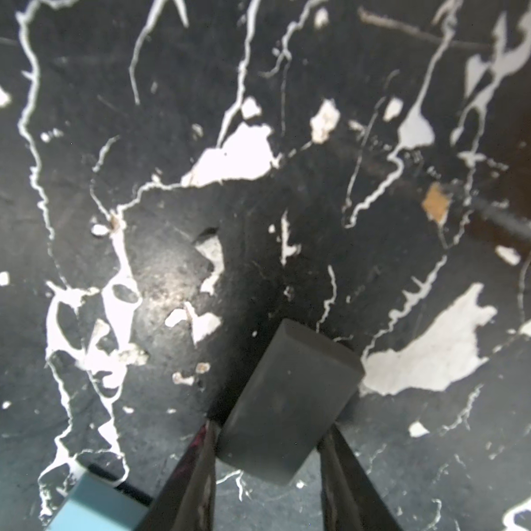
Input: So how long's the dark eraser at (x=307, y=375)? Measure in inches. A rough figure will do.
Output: approximately 2 in
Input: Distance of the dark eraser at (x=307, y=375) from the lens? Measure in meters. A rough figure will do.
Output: approximately 0.08 m
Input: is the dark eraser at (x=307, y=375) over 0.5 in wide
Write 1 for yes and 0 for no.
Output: 1
